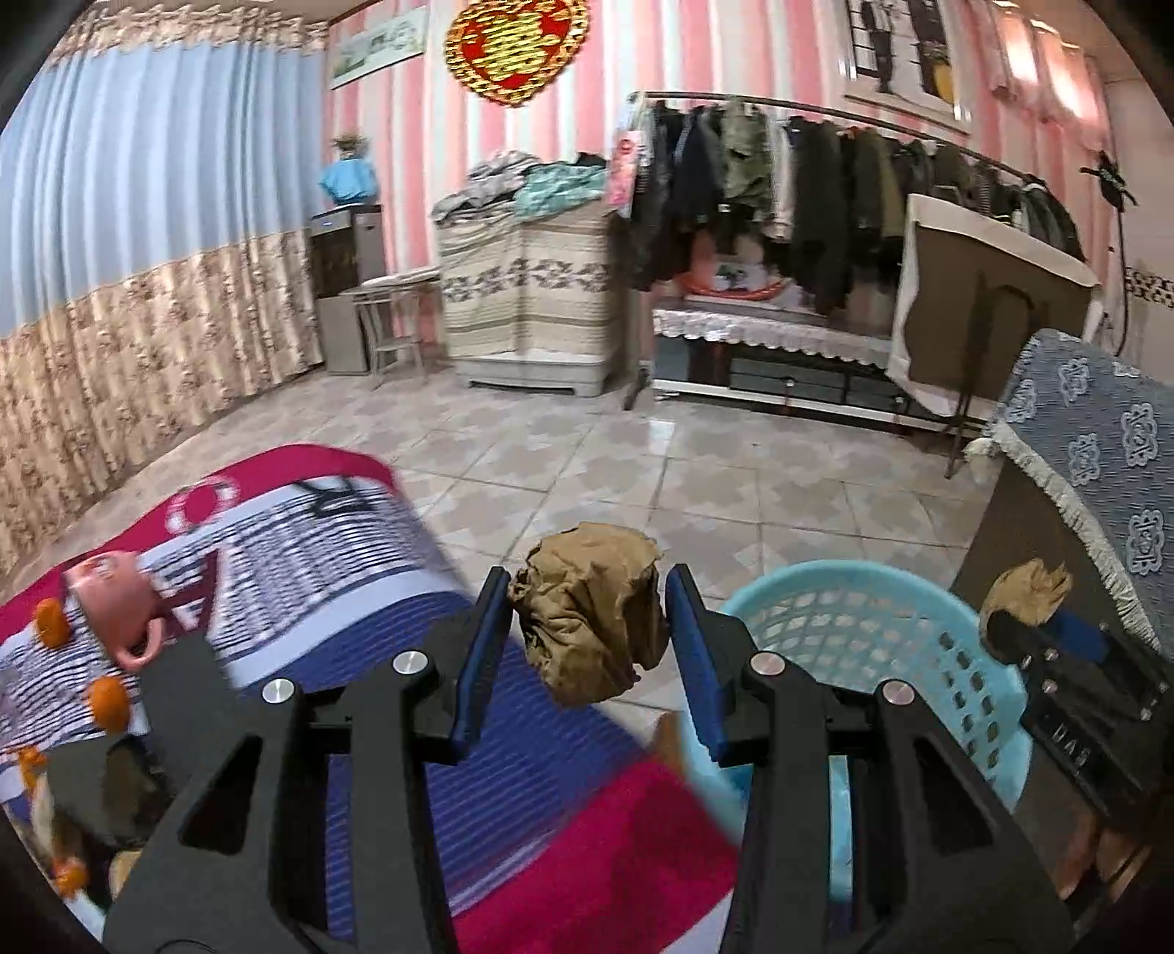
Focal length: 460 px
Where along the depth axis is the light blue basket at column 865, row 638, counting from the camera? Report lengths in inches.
12.1
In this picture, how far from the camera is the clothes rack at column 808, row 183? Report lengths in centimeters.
125.6
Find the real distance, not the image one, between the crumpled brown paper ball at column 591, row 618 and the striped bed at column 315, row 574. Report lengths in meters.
0.261
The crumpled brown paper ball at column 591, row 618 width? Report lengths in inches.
1.4
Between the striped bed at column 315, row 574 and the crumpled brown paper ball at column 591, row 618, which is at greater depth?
striped bed
